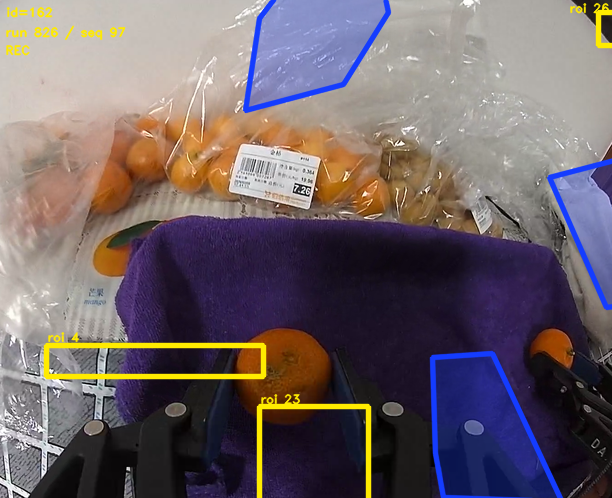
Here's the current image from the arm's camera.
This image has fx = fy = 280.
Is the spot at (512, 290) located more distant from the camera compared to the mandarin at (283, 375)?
Yes.
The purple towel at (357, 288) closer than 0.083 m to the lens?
No.
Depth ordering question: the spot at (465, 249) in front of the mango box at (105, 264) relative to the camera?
No.
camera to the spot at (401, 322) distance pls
Approximately 0.159 m.
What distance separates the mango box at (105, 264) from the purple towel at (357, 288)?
Approximately 0.160 m.
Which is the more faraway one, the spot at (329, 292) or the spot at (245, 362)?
The spot at (329, 292).
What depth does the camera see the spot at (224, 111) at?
Approximately 0.184 m.
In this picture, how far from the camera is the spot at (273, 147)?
Approximately 0.188 m.
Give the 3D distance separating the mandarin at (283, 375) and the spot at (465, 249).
Approximately 0.147 m.
